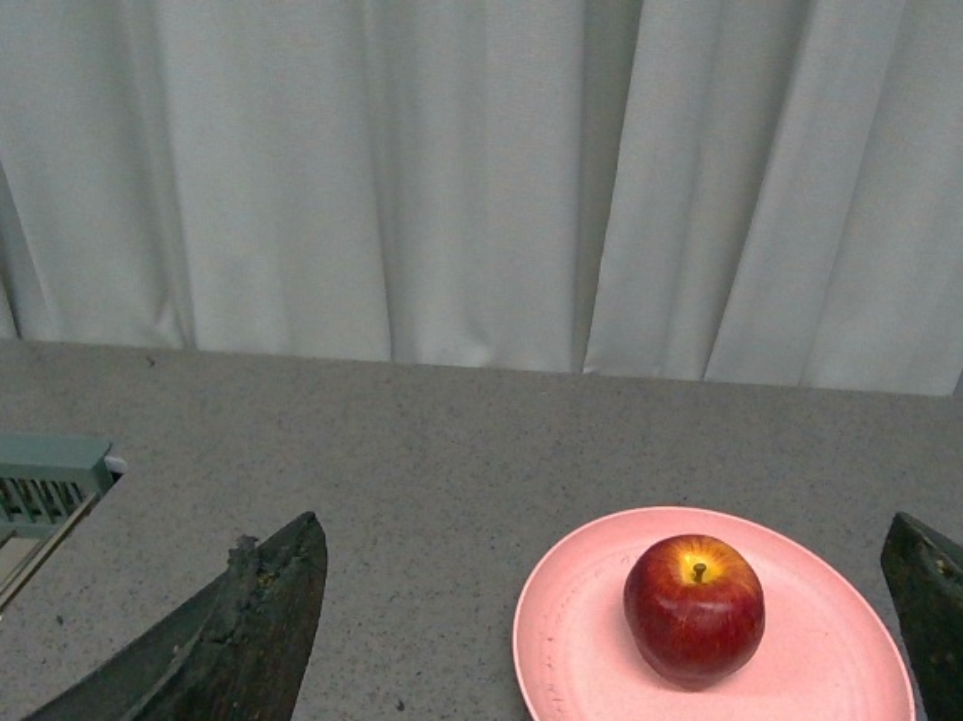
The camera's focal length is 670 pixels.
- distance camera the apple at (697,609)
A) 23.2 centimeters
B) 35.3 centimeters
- B
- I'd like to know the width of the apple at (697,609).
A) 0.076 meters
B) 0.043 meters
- A
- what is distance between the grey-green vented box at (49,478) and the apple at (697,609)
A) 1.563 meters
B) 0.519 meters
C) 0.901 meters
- B
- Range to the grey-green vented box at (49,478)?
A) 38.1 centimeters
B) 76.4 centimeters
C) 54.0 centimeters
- C
